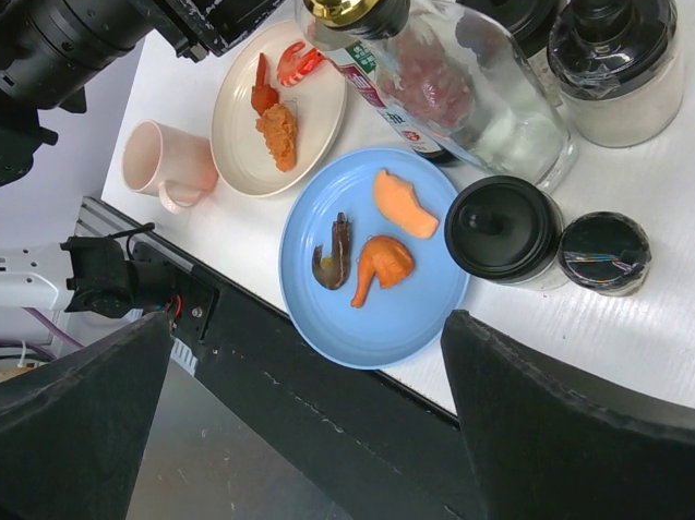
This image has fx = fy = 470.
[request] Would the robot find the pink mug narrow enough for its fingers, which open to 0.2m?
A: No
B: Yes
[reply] B: Yes
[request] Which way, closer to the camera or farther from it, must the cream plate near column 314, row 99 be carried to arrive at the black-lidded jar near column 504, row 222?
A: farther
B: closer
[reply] B: closer
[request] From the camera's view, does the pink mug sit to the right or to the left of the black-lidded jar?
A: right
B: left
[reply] B: left
